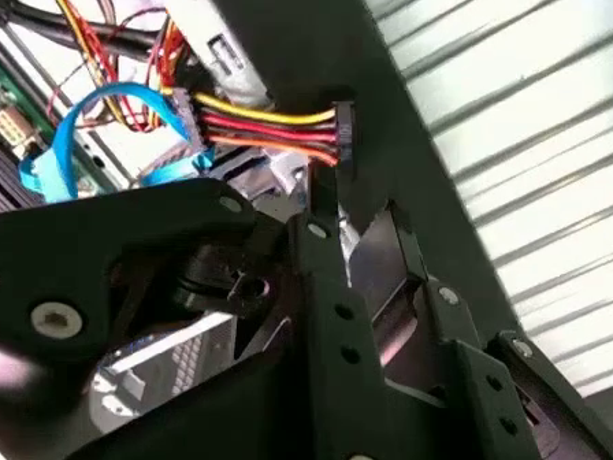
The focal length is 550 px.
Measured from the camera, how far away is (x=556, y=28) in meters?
0.32

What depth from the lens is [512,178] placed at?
1.221 ft

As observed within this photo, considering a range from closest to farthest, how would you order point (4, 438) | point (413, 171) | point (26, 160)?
point (4, 438), point (413, 171), point (26, 160)

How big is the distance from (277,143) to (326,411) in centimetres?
11.0

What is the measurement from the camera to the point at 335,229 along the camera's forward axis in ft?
0.41

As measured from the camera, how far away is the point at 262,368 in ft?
0.27

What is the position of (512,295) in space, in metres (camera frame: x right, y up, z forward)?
(0.160, -0.051, 0.418)

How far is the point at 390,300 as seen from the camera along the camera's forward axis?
0.419 ft

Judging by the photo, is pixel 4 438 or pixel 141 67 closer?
pixel 4 438

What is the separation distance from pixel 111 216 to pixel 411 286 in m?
0.07

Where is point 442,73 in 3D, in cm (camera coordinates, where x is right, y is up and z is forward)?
(8.4, 9.6, 33.5)

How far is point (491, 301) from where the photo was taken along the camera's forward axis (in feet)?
0.66

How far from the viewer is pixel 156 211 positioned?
99 millimetres

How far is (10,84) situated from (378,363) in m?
0.31

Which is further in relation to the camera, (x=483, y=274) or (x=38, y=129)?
(x=38, y=129)

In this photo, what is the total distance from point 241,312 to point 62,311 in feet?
0.15

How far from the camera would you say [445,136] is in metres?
0.36

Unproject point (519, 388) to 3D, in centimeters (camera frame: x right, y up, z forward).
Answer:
(4.5, -3.3, 11.2)

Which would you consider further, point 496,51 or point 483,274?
point 496,51

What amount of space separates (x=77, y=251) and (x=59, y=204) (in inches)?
0.45

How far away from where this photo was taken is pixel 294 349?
0.09 metres

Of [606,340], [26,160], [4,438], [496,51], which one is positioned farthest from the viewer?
[606,340]

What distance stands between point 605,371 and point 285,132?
0.42 m
